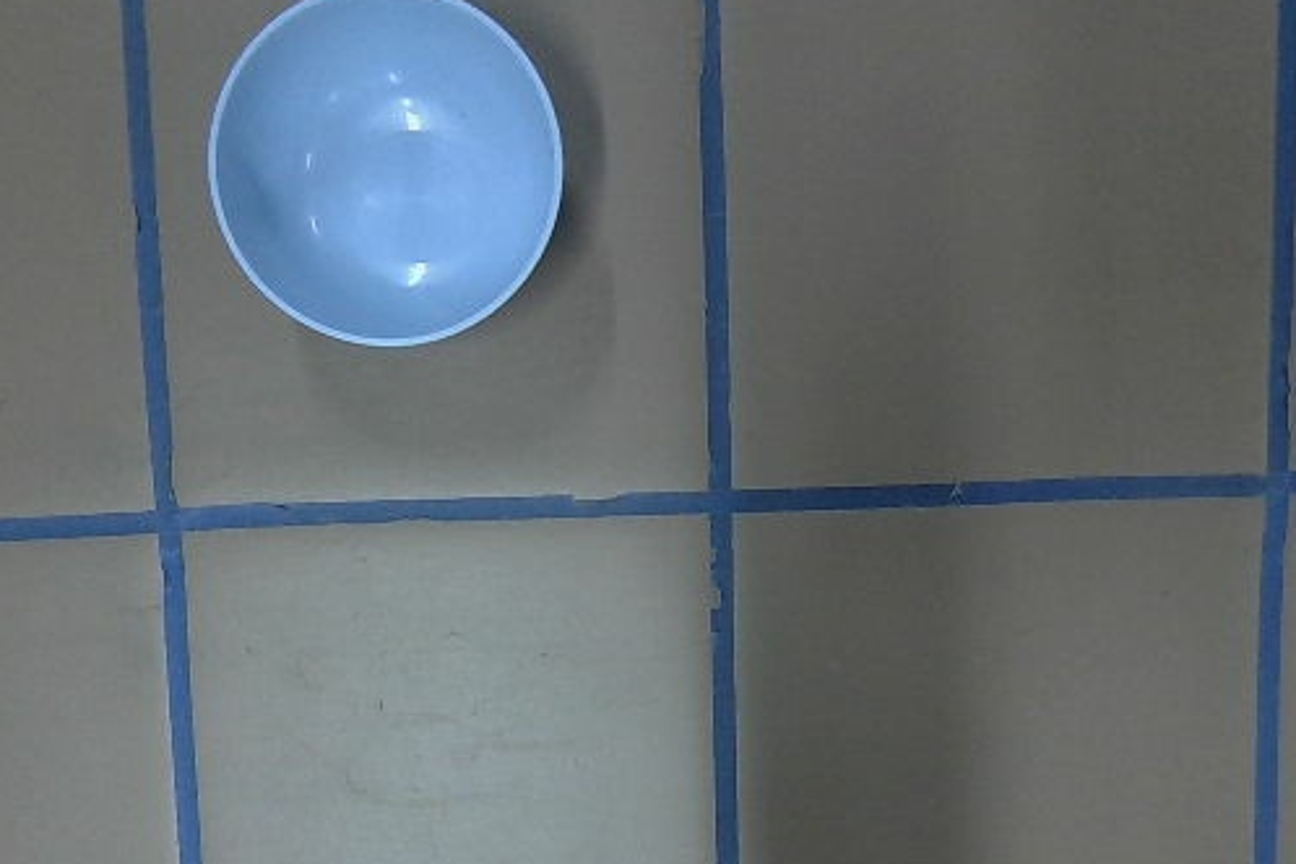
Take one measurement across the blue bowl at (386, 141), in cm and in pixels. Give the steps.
Actual size: about 13.4 cm
Opposite edges: (209, 163), (560, 163)
Size in the image = 560 - 209 = 351 px
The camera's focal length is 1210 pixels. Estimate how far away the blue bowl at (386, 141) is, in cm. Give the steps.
Depth = focal length * actual size / size in the image = 1210 * 13.4 / 351 = 46.2 cm
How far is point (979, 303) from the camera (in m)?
0.517
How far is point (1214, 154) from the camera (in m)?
0.510
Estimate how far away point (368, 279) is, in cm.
50.6
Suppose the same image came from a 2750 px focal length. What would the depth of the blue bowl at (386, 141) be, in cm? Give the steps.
Depth = focal length * actual size / size in the image = 2750 * 13.4 / 351 = 105.0 cm
